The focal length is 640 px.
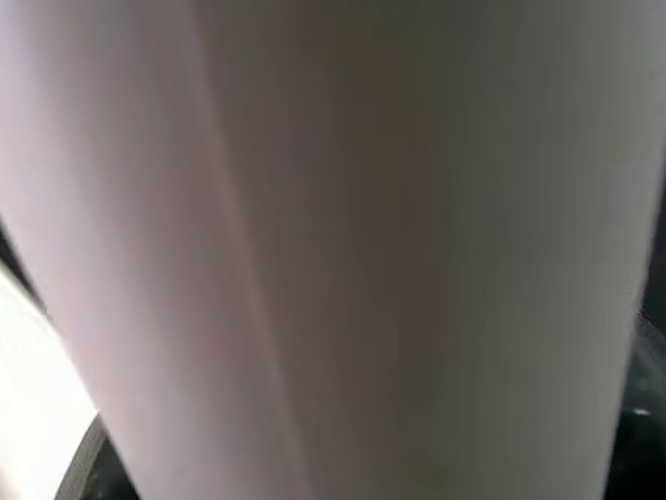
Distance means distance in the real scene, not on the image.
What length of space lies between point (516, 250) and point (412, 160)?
12 mm

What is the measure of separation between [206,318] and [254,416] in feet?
0.035

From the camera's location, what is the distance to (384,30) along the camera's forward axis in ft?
0.133

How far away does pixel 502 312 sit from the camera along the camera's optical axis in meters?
0.052

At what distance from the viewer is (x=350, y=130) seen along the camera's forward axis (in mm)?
43

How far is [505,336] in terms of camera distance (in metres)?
0.054

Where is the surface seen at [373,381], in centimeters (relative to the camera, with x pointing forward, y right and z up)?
(5.4, 0.3, -1.1)

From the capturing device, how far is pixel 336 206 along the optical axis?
0.046 meters

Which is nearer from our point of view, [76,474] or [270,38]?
[270,38]

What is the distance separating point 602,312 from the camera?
58 mm

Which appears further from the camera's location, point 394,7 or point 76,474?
point 76,474

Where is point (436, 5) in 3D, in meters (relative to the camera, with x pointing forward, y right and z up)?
(0.040, 0.007, 0.016)

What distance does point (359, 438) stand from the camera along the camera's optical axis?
2.24 inches

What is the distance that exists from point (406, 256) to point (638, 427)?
0.035 meters

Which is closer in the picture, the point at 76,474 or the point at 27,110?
the point at 27,110

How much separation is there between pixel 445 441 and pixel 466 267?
0.059ft

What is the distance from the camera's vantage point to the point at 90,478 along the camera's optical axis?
6.4 cm

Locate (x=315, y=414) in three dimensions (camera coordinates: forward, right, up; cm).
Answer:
(5.6, -0.1, -1.4)

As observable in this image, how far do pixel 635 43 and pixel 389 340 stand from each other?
29mm

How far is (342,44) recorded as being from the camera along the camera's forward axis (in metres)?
0.041
